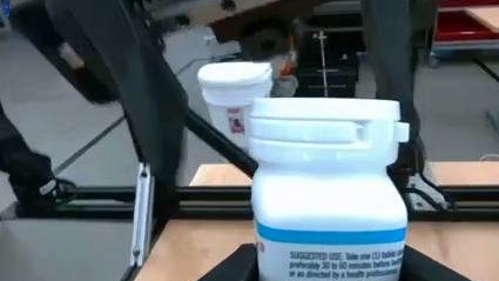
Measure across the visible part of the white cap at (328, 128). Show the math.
True span ≈ 1.4 cm
Opposite edges: (328, 162), (329, 99)
Span in pixels = √((329 - 328)² + (162 - 99)²) = 63 px
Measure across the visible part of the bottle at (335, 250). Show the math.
True span ≈ 3.3 cm
Opposite edges: (257, 250), (402, 250)
Span in pixels = 402 - 257 = 145 px
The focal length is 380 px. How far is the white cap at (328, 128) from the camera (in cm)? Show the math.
Distance = focal length · true span / span in pixels = 380 · 1.4 / 63 = 8.4 cm
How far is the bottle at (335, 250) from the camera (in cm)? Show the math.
Distance = focal length · true span / span in pixels = 380 · 3.3 / 145 = 8.6 cm
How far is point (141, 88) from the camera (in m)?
0.122
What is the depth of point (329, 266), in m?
0.085
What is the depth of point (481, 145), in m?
2.455
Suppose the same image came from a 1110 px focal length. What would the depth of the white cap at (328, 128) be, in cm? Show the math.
Distance = focal length · true span / span in pixels = 1110 · 1.4 / 63 = 24.7 cm
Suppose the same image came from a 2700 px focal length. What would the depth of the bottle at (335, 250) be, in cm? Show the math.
Distance = focal length · true span / span in pixels = 2700 · 3.3 / 145 = 61.4 cm
